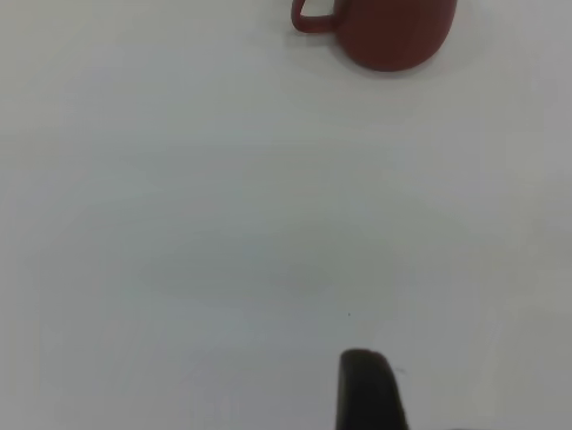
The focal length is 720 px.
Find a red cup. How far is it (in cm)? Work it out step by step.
Location: (396, 2)
Opposite edges: (292, 7), (454, 7)
Apparent size = 454 - 292 = 162 px
Actual size ≈ 12.1 cm
Distance = focal length × actual size / apparent size = 720 × 12.1 / 162 = 53.8 cm
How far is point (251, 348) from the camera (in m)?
0.486
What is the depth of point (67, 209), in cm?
53.2
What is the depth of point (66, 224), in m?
0.526
